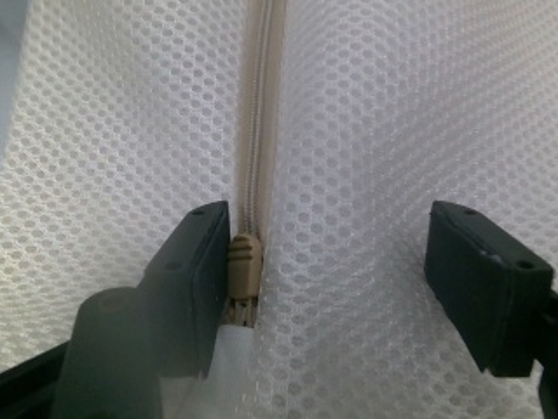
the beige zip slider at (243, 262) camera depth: 96 mm
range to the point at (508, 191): 121 mm
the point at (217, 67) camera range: 130 mm
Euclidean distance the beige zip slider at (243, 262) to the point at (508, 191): 90 mm
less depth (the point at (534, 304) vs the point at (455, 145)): The point at (534, 304)
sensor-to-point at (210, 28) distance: 135 mm
